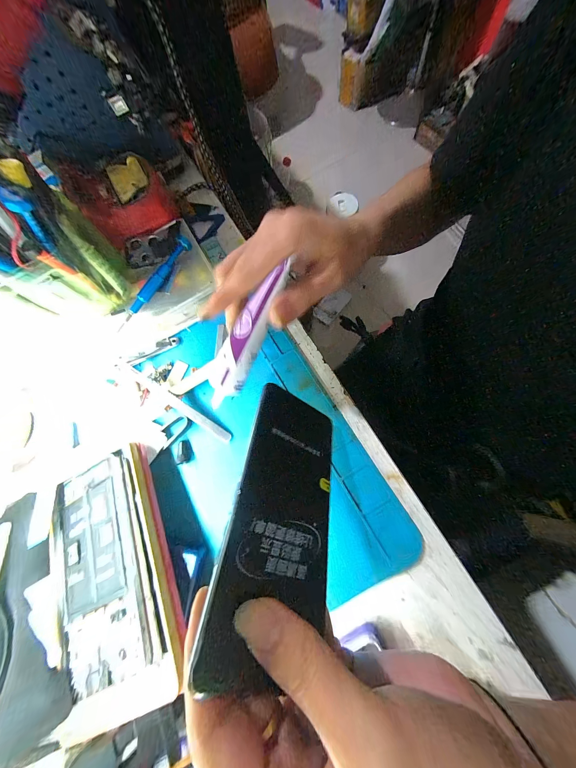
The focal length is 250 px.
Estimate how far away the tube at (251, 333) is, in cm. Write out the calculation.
Edge pixels: (282, 262), (217, 408)
Physical size across the line of sight ≈ 11.9 cm
Size in the image = √((282 − 217)² + (408 − 262)²) = 160 px
Distance = focal length × physical size / size in the image = 250 × 11.9 / 160 = 18.6 cm
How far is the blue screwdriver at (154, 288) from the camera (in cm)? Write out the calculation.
Edge pixels: (188, 240), (118, 331)
Physical size across the line of sight ≈ 11.9 cm
Size in the image = √((188 − 118)² + (331 − 240)²) = 115 px
Distance = focal length × physical size / size in the image = 250 × 11.9 / 115 = 25.9 cm
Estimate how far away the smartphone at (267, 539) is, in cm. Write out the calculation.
Edge pixels: (319, 412), (243, 698)
Physical size across the line of sight ≈ 18.9 cm
Size in the image = √((319 − 243)² + (698 − 412)²) = 296 px
Distance = focal length × physical size / size in the image = 250 × 18.9 / 296 = 16.0 cm
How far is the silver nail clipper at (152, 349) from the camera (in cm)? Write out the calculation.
Edge pixels: (127, 362), (180, 337)
Physical size across the line of sight ≈ 6.3 cm
Size in the image = √((180 − 127)² + (362 − 337)²) = 59 px
Distance = focal length × physical size / size in the image = 250 × 6.3 / 59 = 26.7 cm
